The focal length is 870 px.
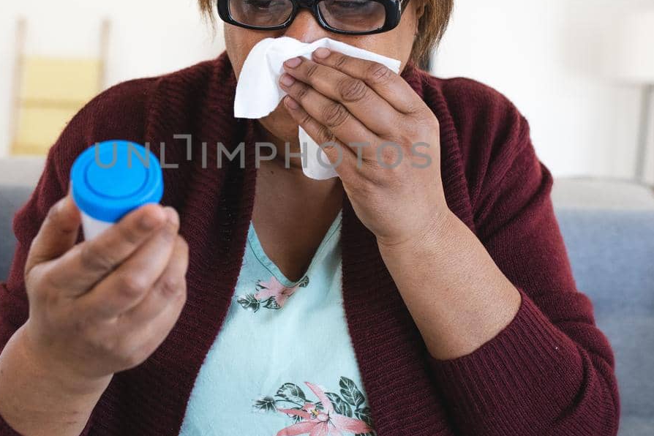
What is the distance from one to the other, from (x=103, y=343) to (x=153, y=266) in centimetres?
9

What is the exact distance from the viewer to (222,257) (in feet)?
3.23

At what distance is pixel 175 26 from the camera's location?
6.62 m

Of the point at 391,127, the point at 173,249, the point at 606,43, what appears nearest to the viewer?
the point at 173,249

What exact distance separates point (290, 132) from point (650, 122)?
6176 millimetres

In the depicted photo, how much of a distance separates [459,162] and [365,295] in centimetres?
20

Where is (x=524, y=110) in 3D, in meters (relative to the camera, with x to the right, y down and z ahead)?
(1.46, -0.80, 6.57)

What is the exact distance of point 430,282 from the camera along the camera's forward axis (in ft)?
2.86

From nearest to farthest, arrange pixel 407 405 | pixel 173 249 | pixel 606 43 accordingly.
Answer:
1. pixel 173 249
2. pixel 407 405
3. pixel 606 43

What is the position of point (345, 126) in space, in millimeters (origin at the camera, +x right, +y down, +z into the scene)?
(17, -83, 787)

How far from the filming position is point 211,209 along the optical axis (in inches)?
39.1

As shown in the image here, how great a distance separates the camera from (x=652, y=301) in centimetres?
146

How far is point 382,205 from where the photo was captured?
32.2 inches

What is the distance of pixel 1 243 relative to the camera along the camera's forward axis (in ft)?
4.58

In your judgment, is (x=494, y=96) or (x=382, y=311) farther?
(x=494, y=96)

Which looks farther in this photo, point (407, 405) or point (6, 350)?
point (407, 405)

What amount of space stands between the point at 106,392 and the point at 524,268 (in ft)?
1.60

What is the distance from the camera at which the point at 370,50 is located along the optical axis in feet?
2.96

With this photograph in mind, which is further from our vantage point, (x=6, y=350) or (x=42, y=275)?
(x=6, y=350)

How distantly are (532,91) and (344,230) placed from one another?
19.5ft

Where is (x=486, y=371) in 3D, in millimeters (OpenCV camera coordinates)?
(159, 153, 907)

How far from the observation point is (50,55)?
6.59 m

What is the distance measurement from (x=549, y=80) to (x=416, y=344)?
19.8 ft
